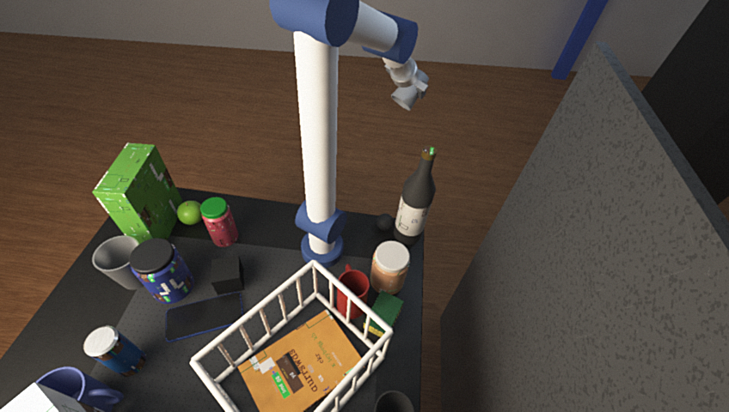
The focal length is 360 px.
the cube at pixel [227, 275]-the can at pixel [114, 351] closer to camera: the can
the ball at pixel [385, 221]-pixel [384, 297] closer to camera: pixel [384, 297]
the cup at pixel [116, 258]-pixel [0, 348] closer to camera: the cup at pixel [116, 258]
